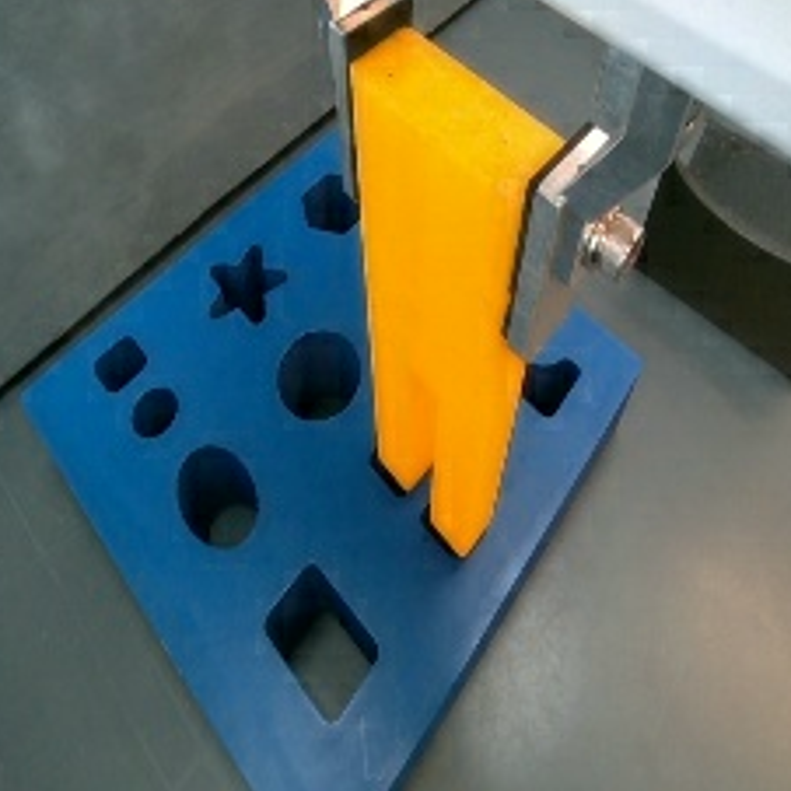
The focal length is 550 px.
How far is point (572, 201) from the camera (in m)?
0.11
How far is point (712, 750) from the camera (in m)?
0.24
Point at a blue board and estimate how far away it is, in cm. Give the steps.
Position in the image: (232, 393)
Edge pixels: (103, 327), (503, 610)
Size in pixels = sqrt((503 - 103)^2 + (610 - 327)^2) = 490 px
Real size: about 22.9 cm
Depth = focal length * real size / size in pixels = 550 * 22.9 / 490 = 25.7 cm
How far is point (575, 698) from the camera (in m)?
0.25
